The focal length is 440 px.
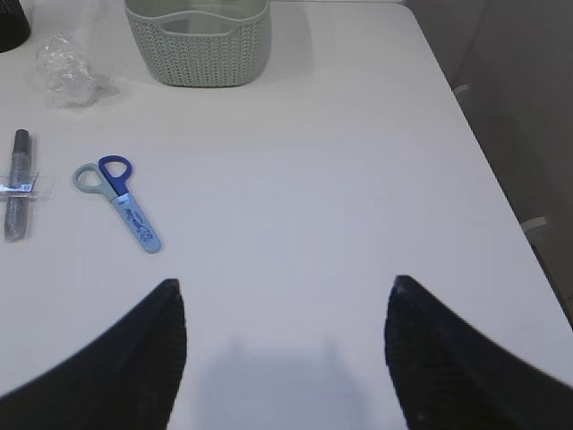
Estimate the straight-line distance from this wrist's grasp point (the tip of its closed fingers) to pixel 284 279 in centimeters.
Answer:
25.6

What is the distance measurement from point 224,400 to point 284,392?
1.69 inches

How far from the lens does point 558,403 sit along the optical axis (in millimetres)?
65

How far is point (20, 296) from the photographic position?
0.350 meters

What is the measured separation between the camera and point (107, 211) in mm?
404

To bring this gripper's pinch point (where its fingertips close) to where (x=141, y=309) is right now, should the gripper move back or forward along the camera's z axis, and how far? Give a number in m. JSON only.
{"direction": "back", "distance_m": 0.022}

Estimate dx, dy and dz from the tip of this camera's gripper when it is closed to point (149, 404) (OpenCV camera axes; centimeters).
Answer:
(-2.7, 1.7, -3.0)

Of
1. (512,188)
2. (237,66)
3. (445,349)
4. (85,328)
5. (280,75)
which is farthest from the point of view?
(512,188)

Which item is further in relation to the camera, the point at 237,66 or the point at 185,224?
the point at 237,66

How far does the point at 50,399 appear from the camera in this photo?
0.220ft

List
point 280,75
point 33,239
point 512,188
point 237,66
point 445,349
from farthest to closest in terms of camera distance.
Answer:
1. point 512,188
2. point 280,75
3. point 237,66
4. point 33,239
5. point 445,349

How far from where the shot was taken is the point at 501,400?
0.216 feet

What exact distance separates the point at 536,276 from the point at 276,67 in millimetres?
366

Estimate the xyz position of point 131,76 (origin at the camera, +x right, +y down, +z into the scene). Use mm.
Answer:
(-185, -143, 522)

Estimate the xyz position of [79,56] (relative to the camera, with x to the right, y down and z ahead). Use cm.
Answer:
(-25.3, -17.0, 53.6)

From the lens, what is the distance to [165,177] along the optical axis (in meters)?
0.433

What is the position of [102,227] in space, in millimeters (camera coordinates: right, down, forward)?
(-166, 26, 394)

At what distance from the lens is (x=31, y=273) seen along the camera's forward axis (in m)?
0.363

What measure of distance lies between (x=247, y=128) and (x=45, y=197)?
208 mm

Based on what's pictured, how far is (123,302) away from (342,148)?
26.3 cm

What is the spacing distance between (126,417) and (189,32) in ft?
1.427

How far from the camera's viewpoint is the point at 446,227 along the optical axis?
41.7 centimetres

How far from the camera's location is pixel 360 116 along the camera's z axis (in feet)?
1.659

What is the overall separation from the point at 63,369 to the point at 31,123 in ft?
1.527

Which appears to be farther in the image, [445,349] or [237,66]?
[237,66]

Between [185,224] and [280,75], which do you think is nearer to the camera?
[185,224]

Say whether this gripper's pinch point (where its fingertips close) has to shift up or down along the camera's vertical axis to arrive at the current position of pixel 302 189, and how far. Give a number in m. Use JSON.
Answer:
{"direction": "up", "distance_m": 0.034}
